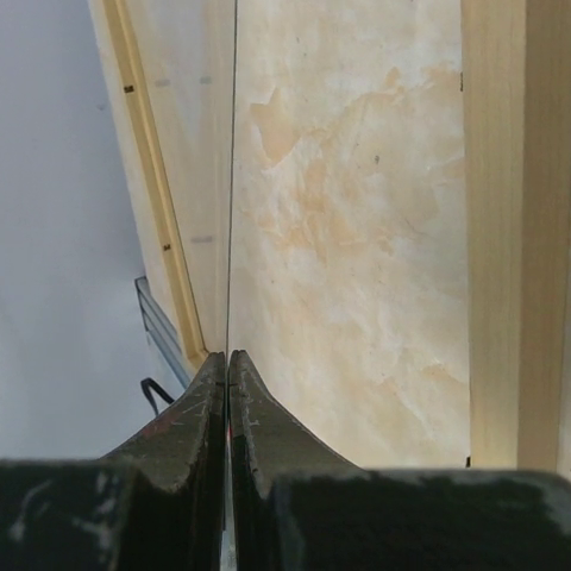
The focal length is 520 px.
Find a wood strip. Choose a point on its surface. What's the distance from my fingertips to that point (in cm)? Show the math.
Where the fingertips would meet: pixel (229, 360), depth ~ 14.9 cm
Wood strip: pixel (521, 32), depth ~ 10.1 cm
Forward = object depth - fingertip depth = 10.1 - 14.9 = -4.8 cm
Right of the fingertips ~ 5.9 cm
Down from the fingertips ~ -7.1 cm
Total distance = sqrt(forward**2 + right**2 + down**2) = sqrt((-4.8)**2 + 5.9**2 + (-7.1)**2) = 10.4 cm
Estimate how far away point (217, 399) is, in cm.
10.3
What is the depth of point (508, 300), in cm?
12.3
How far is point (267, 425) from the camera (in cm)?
9.0
